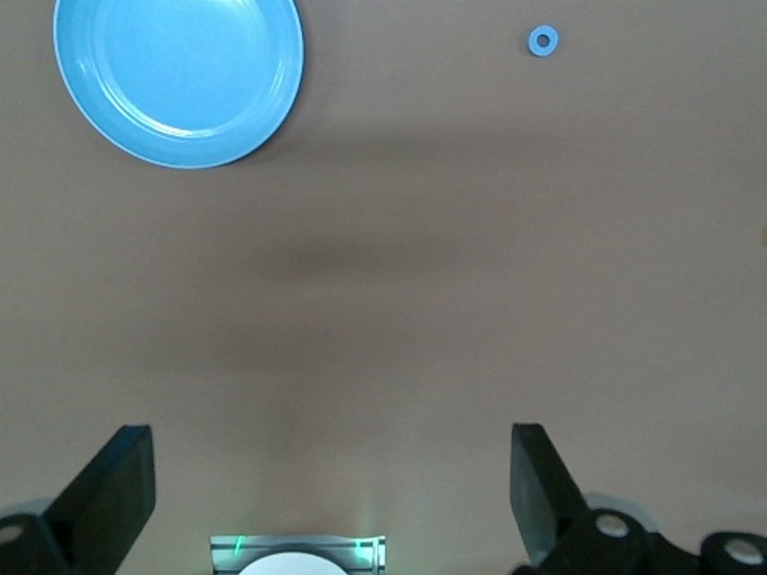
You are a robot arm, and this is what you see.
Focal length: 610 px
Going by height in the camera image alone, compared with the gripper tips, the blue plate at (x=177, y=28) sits higher.
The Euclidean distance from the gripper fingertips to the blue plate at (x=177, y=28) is 419 millimetres.
